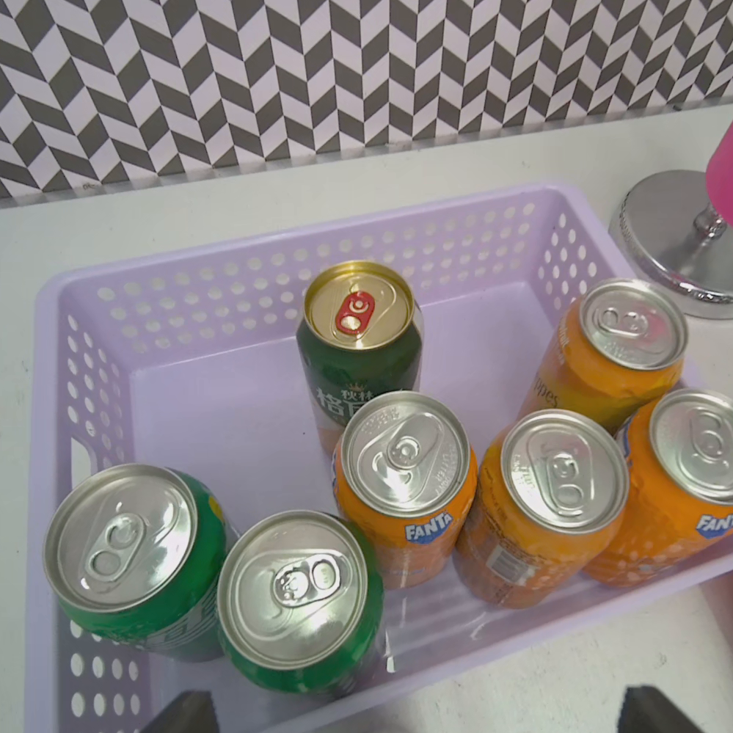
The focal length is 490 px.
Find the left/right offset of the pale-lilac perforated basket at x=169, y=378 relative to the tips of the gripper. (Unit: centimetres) Left 15.5 cm
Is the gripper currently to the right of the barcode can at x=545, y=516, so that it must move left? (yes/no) No
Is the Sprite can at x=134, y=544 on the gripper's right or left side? Left
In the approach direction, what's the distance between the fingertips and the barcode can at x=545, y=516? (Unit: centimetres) 10.0 cm
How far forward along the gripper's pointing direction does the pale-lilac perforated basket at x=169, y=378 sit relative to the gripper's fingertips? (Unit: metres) 0.260 m
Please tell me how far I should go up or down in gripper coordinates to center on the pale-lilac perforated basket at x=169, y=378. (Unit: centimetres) Down 4.7 cm
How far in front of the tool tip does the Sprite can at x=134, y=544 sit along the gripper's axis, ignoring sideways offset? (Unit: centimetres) 8.2 cm
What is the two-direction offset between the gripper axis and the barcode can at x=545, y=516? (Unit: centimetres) Right 6.3 cm, down 3.6 cm
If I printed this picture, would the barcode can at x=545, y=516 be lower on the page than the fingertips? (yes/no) No
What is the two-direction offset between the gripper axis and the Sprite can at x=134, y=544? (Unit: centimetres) Left 9.5 cm, down 3.5 cm
